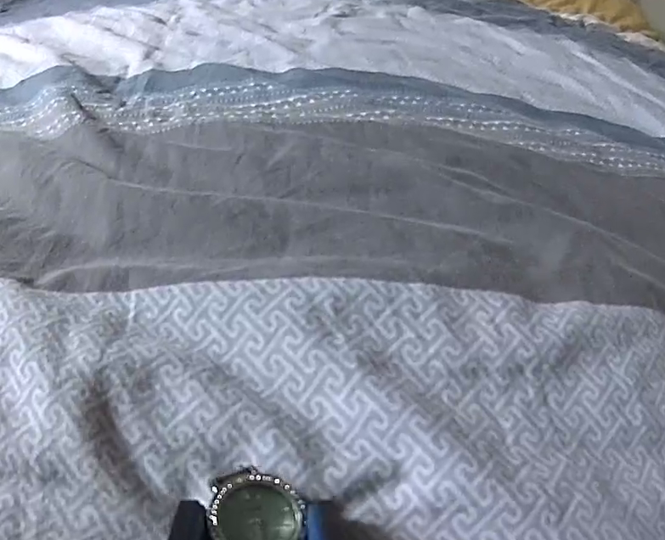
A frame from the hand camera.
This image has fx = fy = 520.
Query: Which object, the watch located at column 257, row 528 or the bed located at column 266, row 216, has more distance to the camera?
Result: The bed
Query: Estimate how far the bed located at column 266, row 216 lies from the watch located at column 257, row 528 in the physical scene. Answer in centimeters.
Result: About 12.2 centimeters
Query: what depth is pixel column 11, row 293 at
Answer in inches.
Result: About 5.8 inches
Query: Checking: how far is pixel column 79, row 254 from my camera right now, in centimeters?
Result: About 17.7 centimeters
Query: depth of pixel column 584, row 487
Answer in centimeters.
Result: About 12.2 centimeters
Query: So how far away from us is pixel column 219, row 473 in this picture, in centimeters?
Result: About 11.5 centimeters
